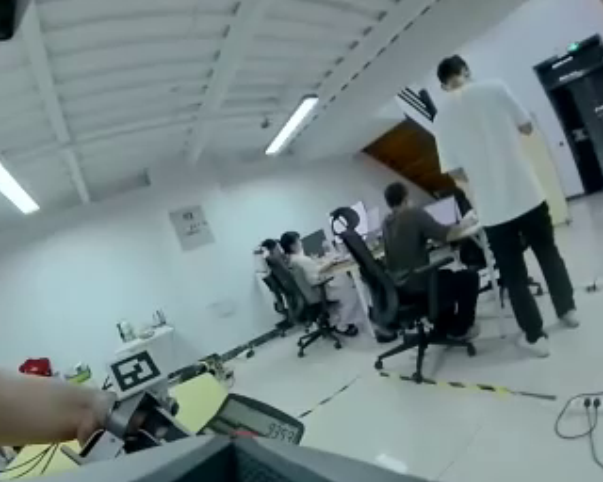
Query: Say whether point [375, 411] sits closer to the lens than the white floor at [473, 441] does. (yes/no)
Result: No.
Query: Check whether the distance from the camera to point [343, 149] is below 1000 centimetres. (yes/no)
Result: Yes.
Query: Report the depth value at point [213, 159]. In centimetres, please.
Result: 425.2 centimetres.
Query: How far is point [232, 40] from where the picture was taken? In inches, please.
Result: 88.5 inches.
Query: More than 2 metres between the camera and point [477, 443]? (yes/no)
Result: No.
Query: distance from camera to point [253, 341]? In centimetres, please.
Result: 376.0 centimetres.
